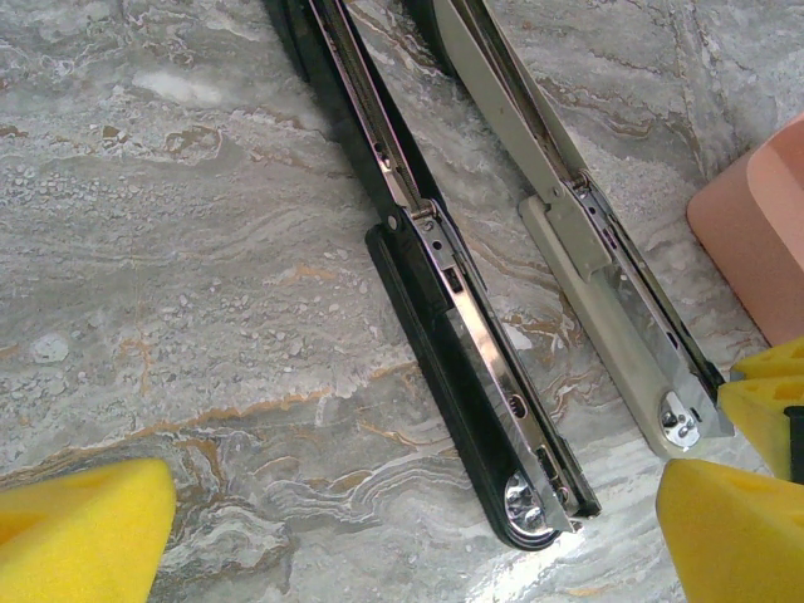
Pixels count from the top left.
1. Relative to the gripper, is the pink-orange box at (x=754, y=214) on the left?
no
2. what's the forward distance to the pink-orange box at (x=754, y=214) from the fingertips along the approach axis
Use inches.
7.1 inches
